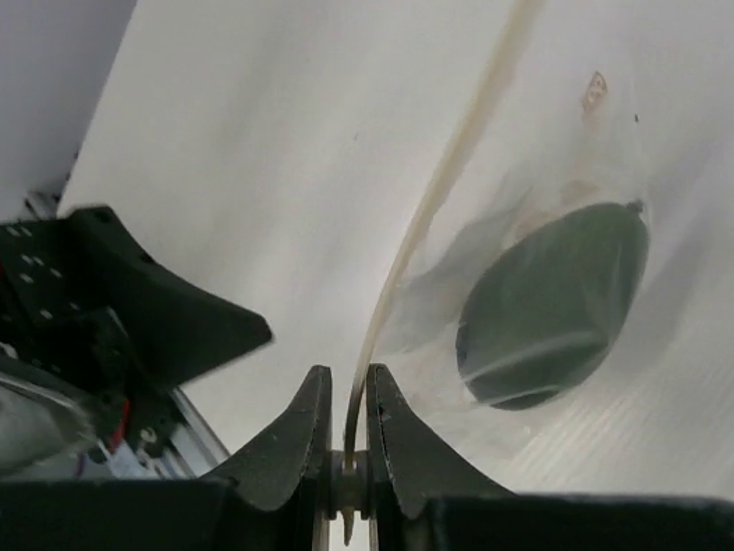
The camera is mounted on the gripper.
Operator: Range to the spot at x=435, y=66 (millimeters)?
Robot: 369
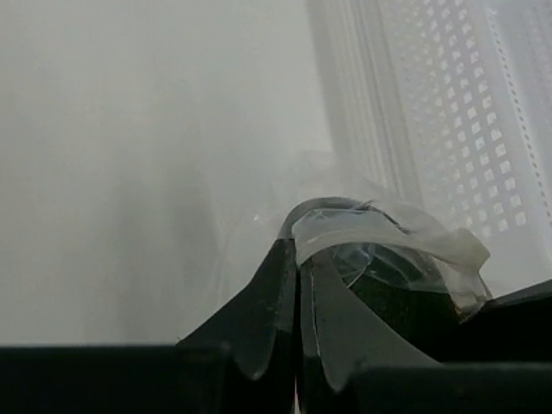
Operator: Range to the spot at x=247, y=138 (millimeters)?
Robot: 325
